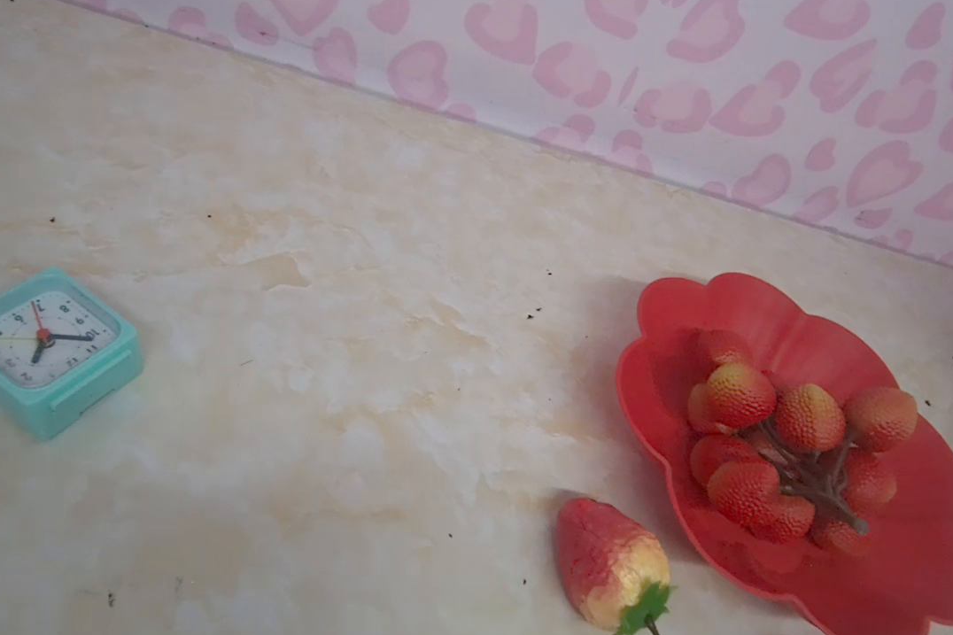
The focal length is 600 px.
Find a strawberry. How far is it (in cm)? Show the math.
Position in the image: (615, 574)
Edges: (561, 580), (670, 580)
Size in pixels = 670 − 561 = 109 px
Actual size ≈ 5.4 cm
Distance = focal length × actual size / size in pixels = 600 × 5.4 / 109 = 29.7 cm
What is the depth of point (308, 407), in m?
0.337
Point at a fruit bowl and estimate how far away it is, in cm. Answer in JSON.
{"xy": [875, 600], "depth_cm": 34.9}
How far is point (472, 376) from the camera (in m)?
0.384
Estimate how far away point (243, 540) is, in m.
0.287
